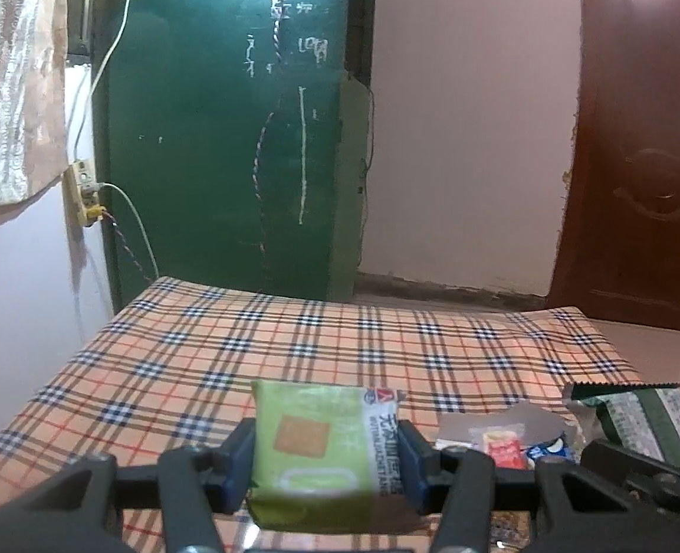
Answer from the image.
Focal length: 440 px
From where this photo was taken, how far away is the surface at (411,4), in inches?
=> 56.9 in
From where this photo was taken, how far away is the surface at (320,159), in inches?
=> 36.1 in
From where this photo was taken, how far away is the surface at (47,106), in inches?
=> 29.3 in
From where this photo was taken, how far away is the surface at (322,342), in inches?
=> 25.7 in
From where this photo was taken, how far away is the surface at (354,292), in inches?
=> 70.4 in
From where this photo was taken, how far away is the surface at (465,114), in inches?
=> 62.5 in
